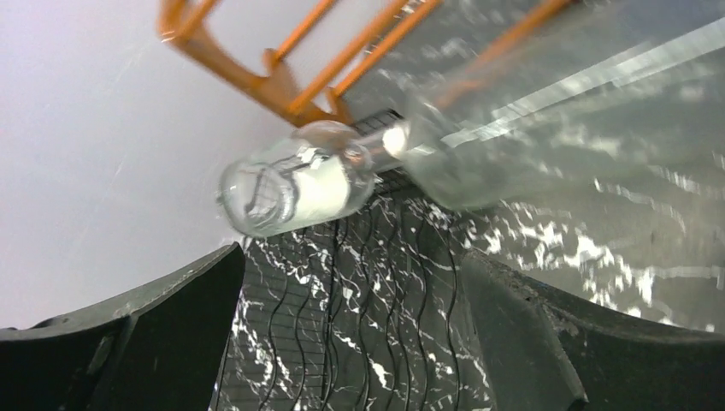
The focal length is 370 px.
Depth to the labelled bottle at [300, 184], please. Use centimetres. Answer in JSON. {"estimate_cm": 34.9}
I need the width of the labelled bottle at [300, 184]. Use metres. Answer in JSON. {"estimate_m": 0.087}
